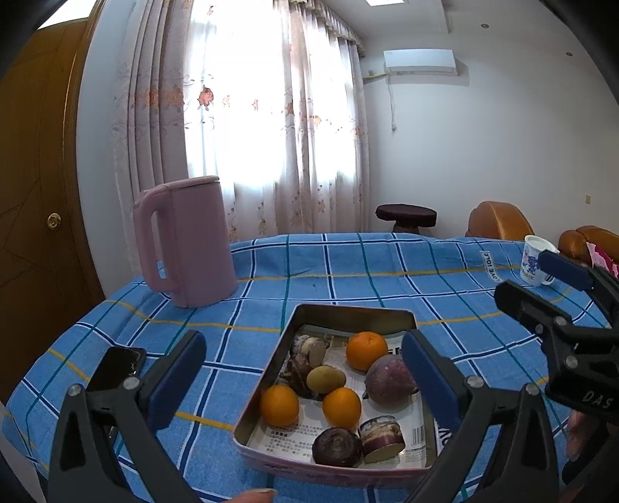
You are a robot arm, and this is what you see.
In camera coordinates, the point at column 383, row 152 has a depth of 234 cm.
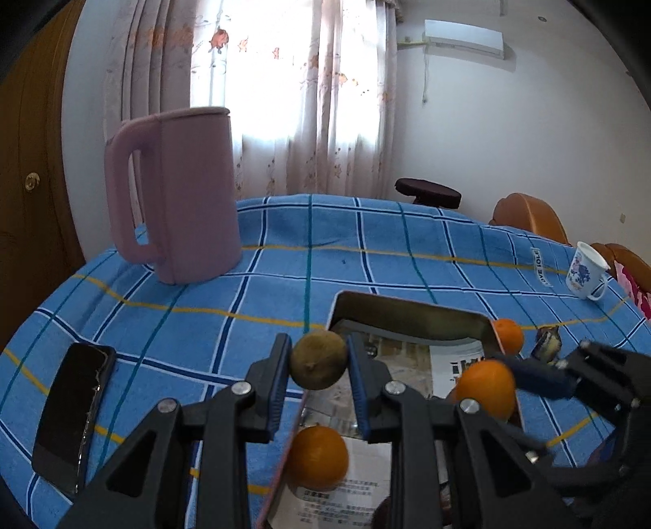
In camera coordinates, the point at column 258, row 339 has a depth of 22 cm.
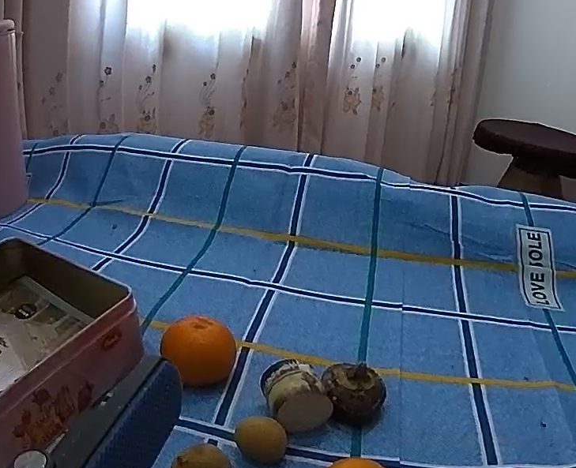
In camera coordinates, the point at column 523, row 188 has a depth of 193 cm.
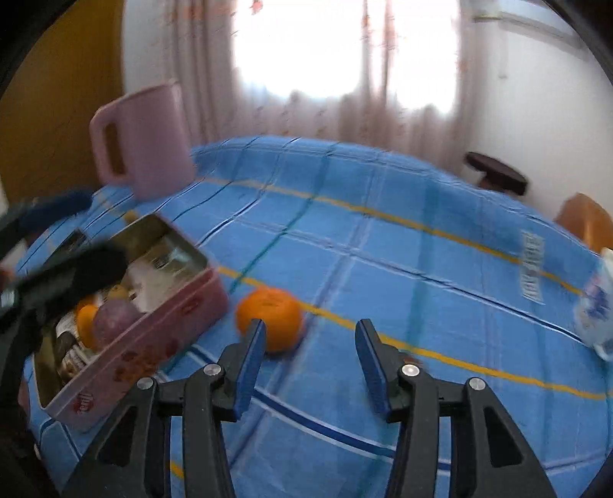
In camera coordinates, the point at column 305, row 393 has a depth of 13 cm.
